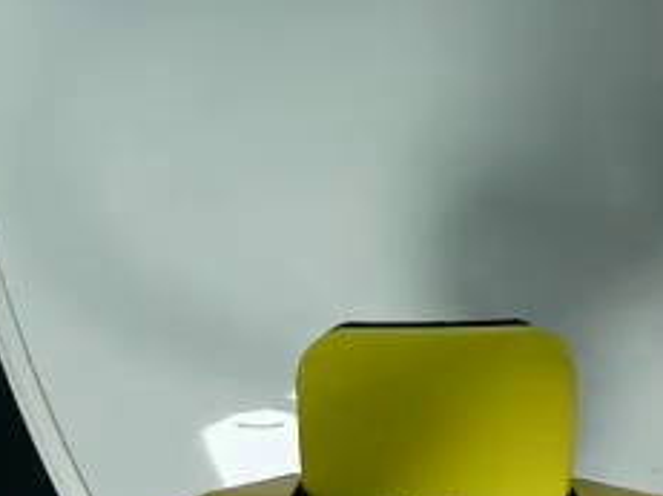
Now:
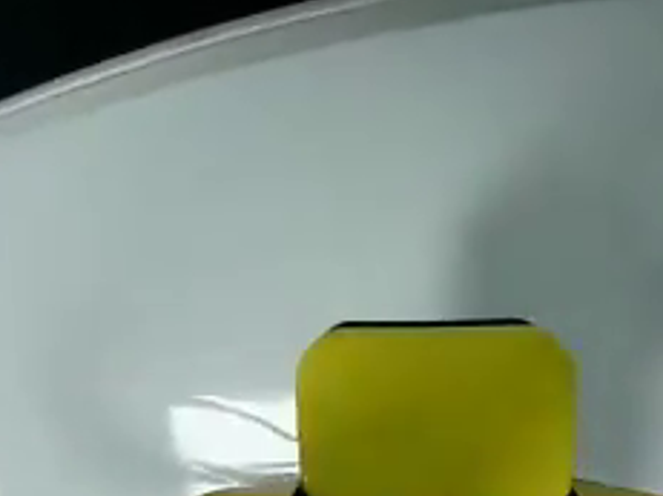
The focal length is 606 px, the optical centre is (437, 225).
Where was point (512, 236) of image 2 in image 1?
out of view
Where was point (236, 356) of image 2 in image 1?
out of view
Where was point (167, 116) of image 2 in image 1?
out of view
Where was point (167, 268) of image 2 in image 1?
out of view
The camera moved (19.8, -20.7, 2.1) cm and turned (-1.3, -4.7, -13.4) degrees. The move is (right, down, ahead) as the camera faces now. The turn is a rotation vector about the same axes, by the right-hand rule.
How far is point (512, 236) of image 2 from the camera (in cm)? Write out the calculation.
In image 1: out of view, so can't triangulate
Estimated depth ≈ 17.5 cm
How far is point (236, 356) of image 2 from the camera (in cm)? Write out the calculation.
In image 1: out of view, so can't triangulate
Estimated depth ≈ 18.2 cm
